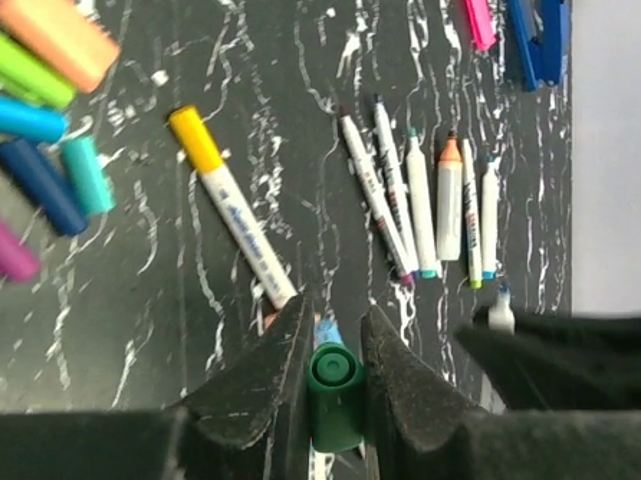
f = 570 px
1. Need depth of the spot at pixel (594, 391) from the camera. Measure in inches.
9.6
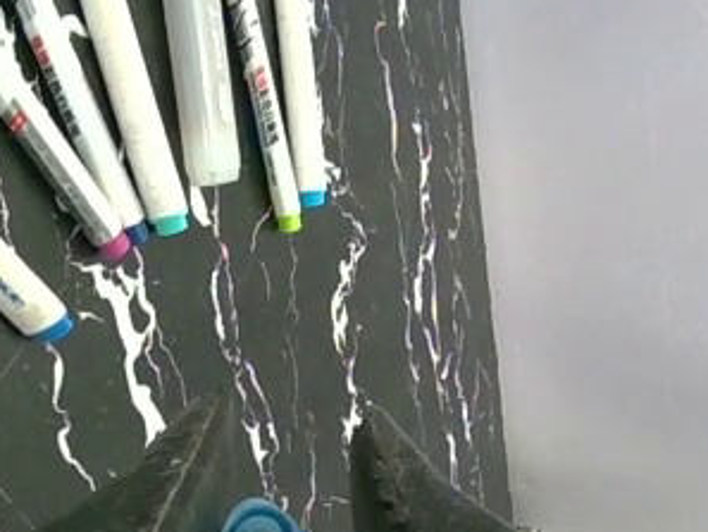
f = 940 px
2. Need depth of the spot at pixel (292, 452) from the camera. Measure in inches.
15.2
